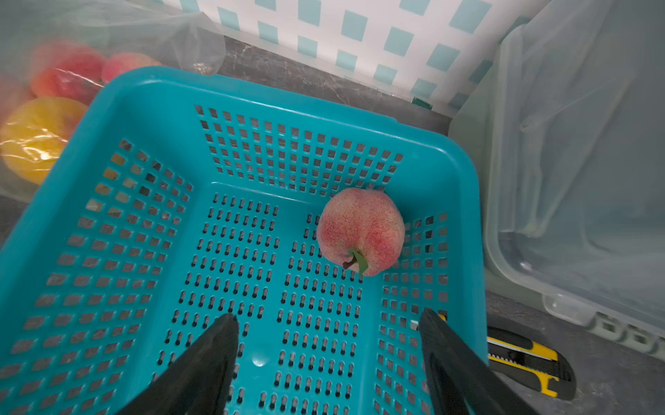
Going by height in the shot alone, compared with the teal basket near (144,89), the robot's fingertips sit lower.
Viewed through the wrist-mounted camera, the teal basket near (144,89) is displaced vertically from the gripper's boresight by 8.0 centimeters up.
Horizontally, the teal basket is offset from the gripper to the left.
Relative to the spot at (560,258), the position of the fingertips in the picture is lower.
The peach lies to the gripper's right.
